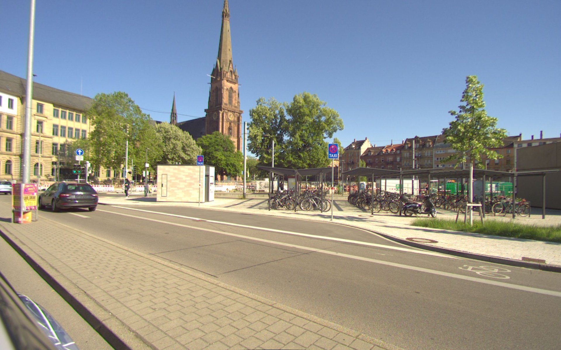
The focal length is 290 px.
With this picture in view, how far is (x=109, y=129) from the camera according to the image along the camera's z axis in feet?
197

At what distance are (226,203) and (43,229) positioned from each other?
15.9 m

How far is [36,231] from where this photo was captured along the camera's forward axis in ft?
25.8

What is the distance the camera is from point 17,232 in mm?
7711

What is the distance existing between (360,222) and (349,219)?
5.32ft

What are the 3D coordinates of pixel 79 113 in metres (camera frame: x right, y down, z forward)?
(-50.42, -14.99, 74.84)

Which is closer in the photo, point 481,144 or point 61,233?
point 61,233

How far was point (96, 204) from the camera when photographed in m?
13.8

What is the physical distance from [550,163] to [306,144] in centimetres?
4155

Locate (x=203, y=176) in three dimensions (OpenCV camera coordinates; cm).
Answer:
(-555, 19, 2221)

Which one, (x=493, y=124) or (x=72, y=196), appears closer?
(x=493, y=124)

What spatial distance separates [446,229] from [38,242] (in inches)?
495

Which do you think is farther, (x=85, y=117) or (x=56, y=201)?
(x=85, y=117)

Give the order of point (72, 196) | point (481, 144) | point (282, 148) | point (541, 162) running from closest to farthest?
1. point (481, 144)
2. point (72, 196)
3. point (541, 162)
4. point (282, 148)

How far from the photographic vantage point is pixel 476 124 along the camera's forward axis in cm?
1114

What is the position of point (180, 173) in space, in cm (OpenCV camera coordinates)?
(-731, -8, 2232)

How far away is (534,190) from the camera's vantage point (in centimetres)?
2213

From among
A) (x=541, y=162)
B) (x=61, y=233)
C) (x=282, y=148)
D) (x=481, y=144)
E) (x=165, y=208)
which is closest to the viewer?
(x=61, y=233)

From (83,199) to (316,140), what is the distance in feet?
159

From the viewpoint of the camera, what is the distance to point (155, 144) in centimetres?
6977

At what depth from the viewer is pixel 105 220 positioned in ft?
37.4

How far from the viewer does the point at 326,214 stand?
15726 mm

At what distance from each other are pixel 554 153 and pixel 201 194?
25381mm
